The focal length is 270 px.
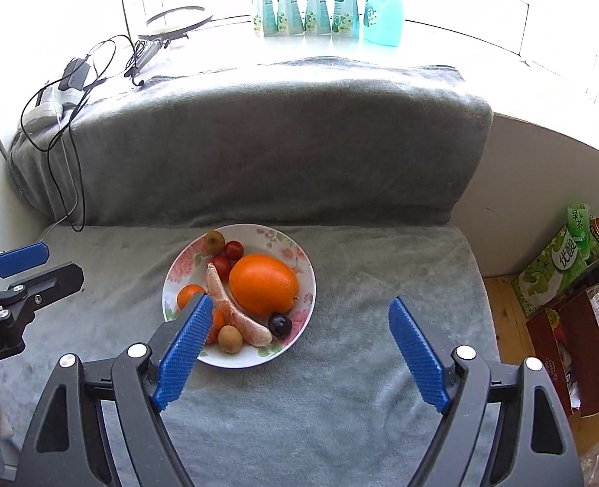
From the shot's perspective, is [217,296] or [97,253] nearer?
[217,296]

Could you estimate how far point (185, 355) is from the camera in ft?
0.278

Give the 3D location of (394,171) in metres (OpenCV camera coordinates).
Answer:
(0.120, -0.090, 0.312)

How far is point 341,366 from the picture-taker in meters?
0.261

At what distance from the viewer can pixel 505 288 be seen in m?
0.554

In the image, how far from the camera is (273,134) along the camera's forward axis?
0.925 ft

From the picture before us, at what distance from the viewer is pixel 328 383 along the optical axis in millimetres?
251

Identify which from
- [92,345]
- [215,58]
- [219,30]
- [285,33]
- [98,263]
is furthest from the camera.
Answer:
[219,30]

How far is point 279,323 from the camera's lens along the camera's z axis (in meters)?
0.252

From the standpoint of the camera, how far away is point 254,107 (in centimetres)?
25.6

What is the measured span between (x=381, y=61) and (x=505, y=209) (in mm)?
345

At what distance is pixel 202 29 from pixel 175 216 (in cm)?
70.6

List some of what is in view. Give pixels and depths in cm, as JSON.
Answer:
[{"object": "teal bottle", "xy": [317, 12], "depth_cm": 43.0}, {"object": "dark grape", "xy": [280, 326], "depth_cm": 25.2}, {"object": "floral white plate", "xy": [302, 256], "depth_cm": 31.1}]

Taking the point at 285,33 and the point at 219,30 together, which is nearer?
the point at 285,33

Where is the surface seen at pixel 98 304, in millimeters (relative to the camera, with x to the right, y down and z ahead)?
(-296, 96, 305)

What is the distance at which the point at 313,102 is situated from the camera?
0.821ft

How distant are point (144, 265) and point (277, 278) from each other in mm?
219

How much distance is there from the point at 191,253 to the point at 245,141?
154mm
